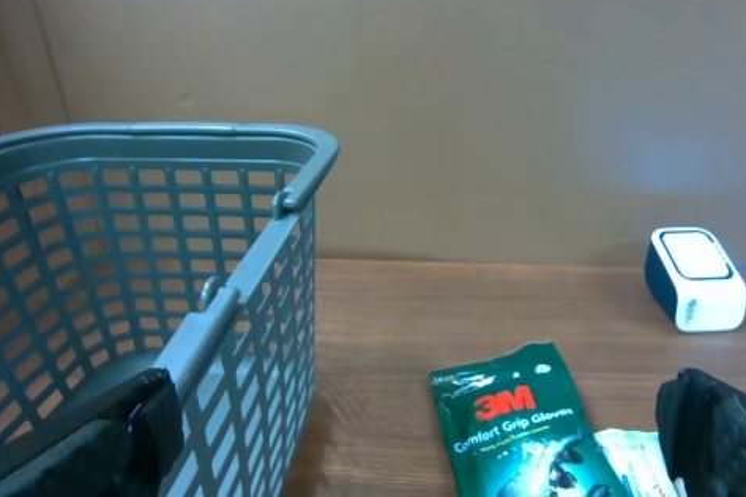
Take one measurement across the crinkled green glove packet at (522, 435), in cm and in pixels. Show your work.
True span ≈ 12.7 cm
Edge pixels: (449, 456), (586, 417)
Span in the image = √((586 - 449)² + (456 - 417)²) = 142 px
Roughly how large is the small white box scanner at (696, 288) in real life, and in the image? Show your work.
True span ≈ 14.0 cm
Edge pixels: (696, 227), (696, 332)
Span in the image = 332 - 227 = 105 px
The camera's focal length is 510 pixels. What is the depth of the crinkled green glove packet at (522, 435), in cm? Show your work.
Distance from the camera = focal length · true span / span in the image = 510 · 12.7 / 142 = 45.6 cm
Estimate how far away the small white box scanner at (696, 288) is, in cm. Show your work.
Distance from the camera = focal length · true span / span in the image = 510 · 14.0 / 105 = 68.0 cm
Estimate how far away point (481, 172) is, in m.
0.729
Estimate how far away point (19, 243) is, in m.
0.441
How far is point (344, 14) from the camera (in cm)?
64.9
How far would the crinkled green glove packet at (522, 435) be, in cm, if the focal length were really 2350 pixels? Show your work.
Distance from the camera = focal length · true span / span in the image = 2350 · 12.7 / 142 = 210.2 cm
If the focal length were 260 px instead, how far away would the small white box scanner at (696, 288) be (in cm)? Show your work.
Distance from the camera = focal length · true span / span in the image = 260 · 14.0 / 105 = 34.7 cm
